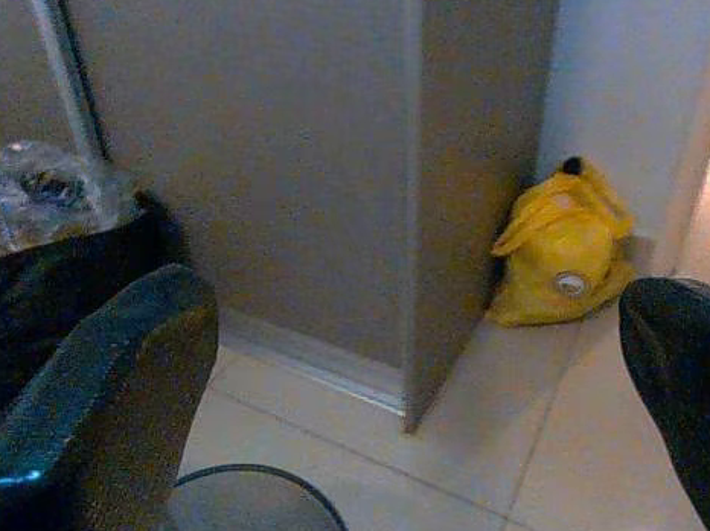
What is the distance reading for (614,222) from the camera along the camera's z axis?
104.7 cm

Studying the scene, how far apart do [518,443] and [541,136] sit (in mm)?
590

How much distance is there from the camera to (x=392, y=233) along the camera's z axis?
2.679 feet

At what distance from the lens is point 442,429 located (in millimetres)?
968

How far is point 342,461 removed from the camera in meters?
0.932

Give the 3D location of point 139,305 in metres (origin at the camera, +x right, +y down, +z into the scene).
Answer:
(-0.028, 0.005, 0.082)

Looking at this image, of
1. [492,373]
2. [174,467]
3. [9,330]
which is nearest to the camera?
[174,467]

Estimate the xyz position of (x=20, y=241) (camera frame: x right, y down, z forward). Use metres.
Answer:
(-0.486, -0.036, 0.909)

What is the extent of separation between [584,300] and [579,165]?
0.866 feet

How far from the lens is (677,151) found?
1.081 meters

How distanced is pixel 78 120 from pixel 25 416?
40.94 inches

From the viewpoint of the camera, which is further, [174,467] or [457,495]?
[457,495]

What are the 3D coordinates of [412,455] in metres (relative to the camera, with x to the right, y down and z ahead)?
(0.087, 0.285, 0.936)

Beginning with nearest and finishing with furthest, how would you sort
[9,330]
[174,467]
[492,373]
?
1. [174,467]
2. [9,330]
3. [492,373]

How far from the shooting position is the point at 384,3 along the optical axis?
64.5 centimetres

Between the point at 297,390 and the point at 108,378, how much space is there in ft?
3.254

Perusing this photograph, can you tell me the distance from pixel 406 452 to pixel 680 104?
2.462 feet

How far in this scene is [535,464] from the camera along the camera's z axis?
36.13 inches

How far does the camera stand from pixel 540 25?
987 mm

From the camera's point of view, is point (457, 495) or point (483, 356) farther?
point (483, 356)

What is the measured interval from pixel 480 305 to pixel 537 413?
0.721 ft

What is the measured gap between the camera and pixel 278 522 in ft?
2.201

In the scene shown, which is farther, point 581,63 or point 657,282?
point 581,63
